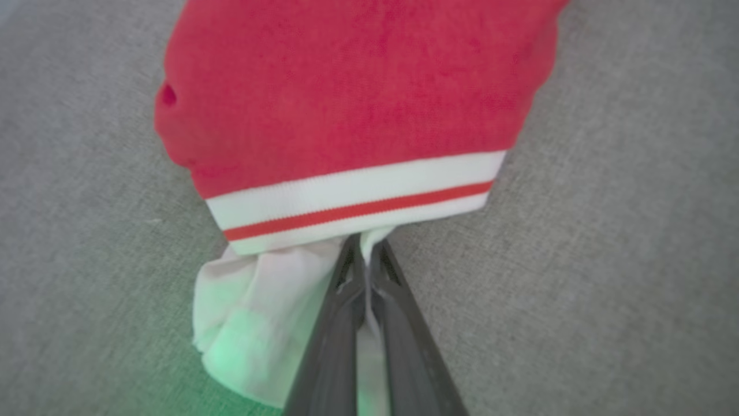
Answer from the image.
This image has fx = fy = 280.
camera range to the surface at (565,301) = 0.092 m.
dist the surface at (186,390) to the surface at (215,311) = 0.032 m.
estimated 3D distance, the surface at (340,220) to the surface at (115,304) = 0.093 m.
